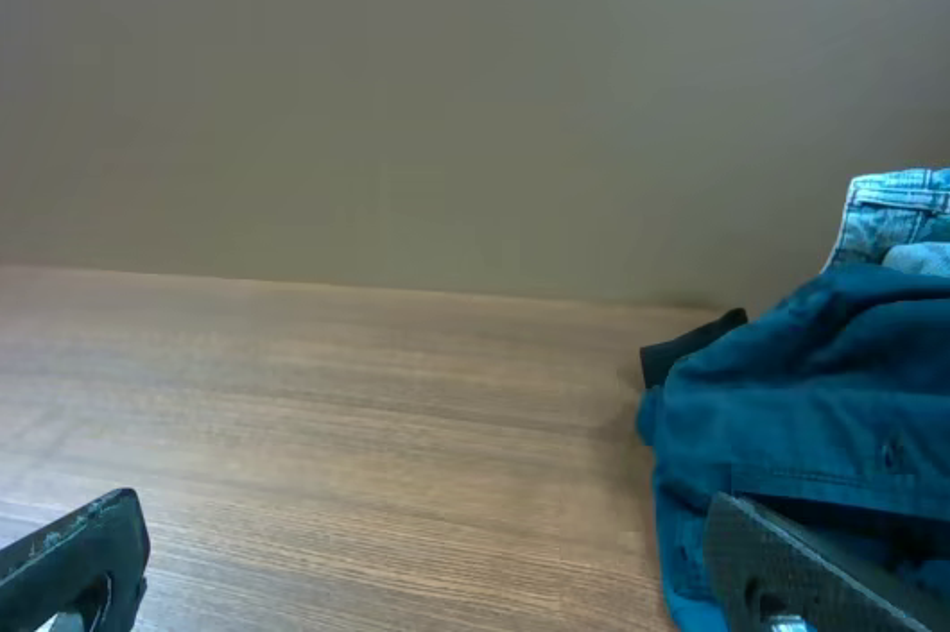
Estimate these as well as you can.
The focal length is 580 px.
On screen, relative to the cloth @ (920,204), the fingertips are lower.
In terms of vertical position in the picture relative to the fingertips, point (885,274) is further up.
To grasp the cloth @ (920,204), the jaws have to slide right.
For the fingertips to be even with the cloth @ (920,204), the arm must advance 27 cm.
